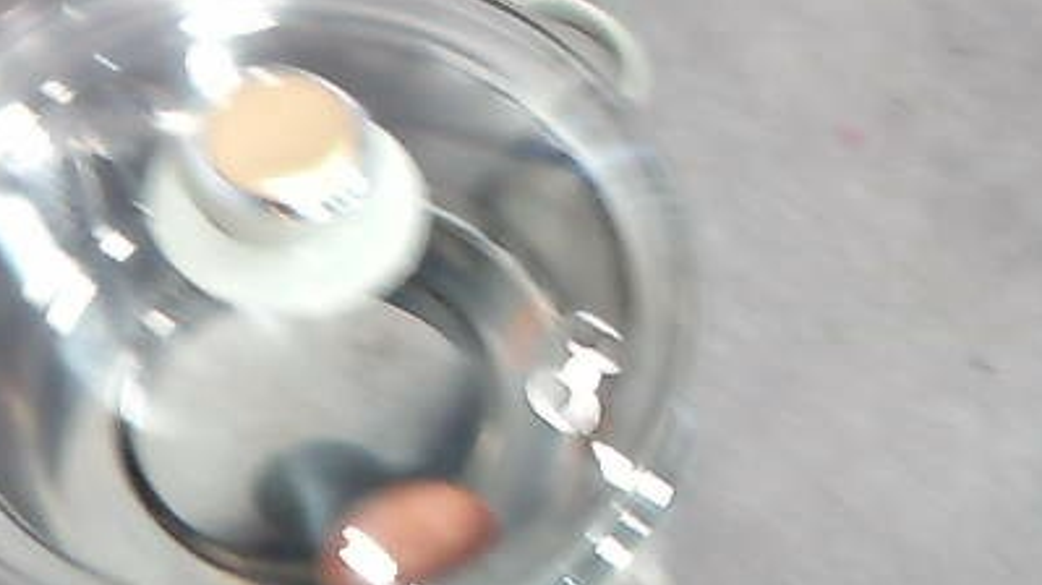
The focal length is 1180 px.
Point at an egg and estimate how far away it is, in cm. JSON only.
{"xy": [411, 528], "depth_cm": 38.7}
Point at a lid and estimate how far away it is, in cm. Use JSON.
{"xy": [262, 285], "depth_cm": 30.9}
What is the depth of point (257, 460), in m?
0.446
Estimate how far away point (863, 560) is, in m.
0.488
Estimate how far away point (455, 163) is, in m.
0.435
